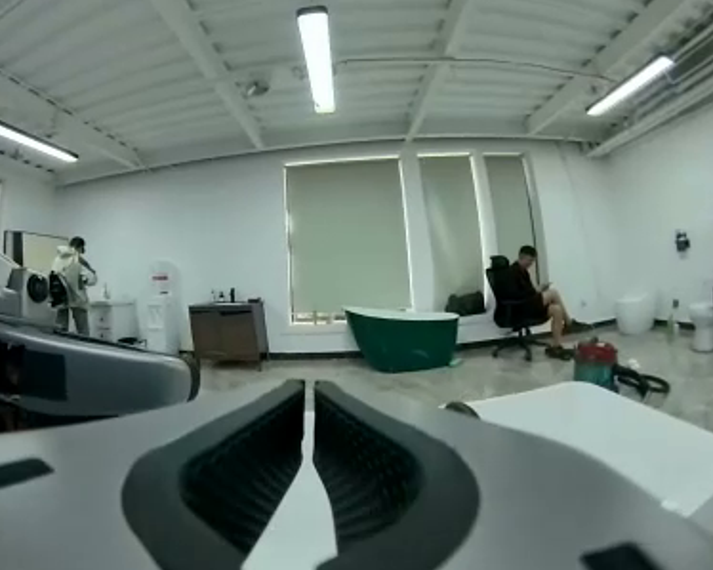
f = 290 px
**Question:** is the surface at column 357, row 100 nearer to camera compared to the surface at column 483, row 321
Answer yes or no.
**Answer:** yes

**Question:** the surface at column 466, row 397 further from lens than the surface at column 246, row 279
Answer yes or no.
**Answer:** no

**Question:** What is the depth value of the surface at column 382, row 191? Measure in feet.
**Answer:** 12.2

**Question:** From this vantage point, how far off is the surface at column 534, row 180? Measure in feet.
**Answer:** 12.3

**Question:** Checking: how far is the surface at column 466, row 397 from the surface at column 483, row 321? Measure in feet.
**Answer:** 5.3

